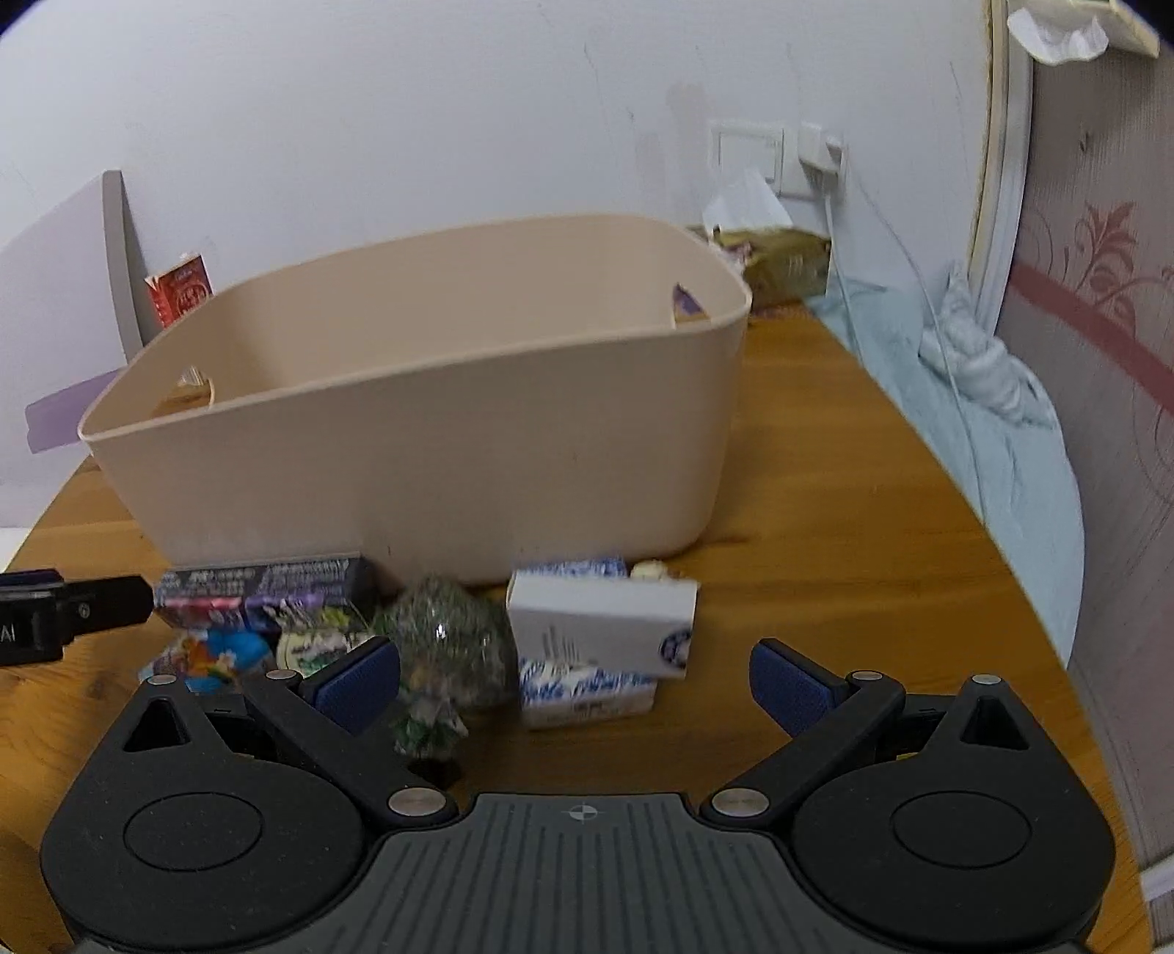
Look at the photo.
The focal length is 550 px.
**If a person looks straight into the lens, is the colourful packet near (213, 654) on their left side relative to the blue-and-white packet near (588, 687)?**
no

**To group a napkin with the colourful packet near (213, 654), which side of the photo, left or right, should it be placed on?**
left

